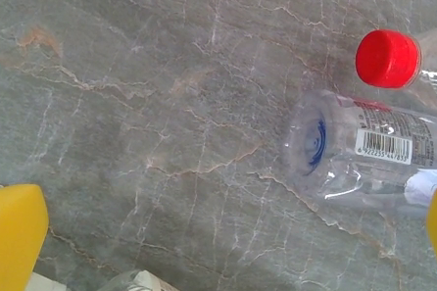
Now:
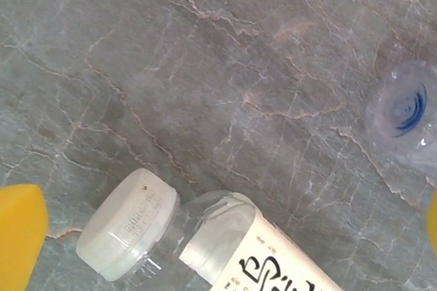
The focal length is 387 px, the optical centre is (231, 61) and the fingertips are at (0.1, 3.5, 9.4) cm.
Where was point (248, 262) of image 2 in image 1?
out of view
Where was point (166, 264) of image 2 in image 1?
out of view
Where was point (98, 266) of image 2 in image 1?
out of view
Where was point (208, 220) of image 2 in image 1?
out of view
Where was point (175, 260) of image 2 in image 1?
out of view
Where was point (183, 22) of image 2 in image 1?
[66, 98]
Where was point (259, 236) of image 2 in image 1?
out of view
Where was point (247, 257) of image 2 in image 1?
out of view
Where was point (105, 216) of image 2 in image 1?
out of view
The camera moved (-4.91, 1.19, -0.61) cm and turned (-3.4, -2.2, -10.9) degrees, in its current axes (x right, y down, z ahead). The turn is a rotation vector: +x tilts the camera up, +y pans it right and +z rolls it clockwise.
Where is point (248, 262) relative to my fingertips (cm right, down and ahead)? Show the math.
In image 1: out of view, so can't triangulate
Depth ≈ 14.5 cm
Right of the camera = (x − centre x) × depth ÷ focal length = (248 − 231) × 14.5 ÷ 387 = 0.6 cm
Down from the camera = (y − centre y) × depth ÷ focal length = (262 − 61) × 14.5 ÷ 387 = 7.5 cm
Offset = (right, down, depth) − fingertips = (0.6, 7.5, 14.5) − (0.1, 3.5, 9.4) = (0.5, 4.0, 5.1) cm
If I closed now, would that point be between the fingertips? no
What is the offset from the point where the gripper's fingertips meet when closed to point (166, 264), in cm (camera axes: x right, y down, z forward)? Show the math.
In image 1: out of view, so can't triangulate
Depth ≈ 15.0 cm
Right of the camera = (x − centre x) × depth ÷ focal length = (166 − 231) × 15.0 ÷ 387 = -2.5 cm
Down from the camera = (y − centre y) × depth ÷ focal length = (264 − 61) × 15.0 ÷ 387 = 7.9 cm
Offset = (right, down, depth) − fingertips = (-2.5, 7.9, 15.0) − (0.1, 3.5, 9.4) = (-2.6, 4.4, 5.6) cm
If I closed now, would that point be between the fingertips? no
